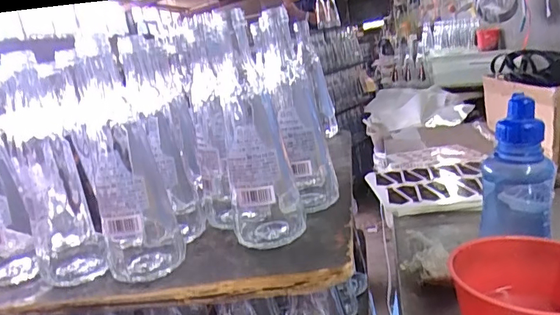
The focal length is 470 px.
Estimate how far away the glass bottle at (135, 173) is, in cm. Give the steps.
Edge pixels: (107, 101), (169, 274)
Real span ≈ 15.9 cm
Span in pixels = √((169 − 107)² + (274 − 101)²) = 184 px
Distance = focal length × real span ÷ span in pixels = 470 × 15.9 ÷ 184 = 40.6 cm
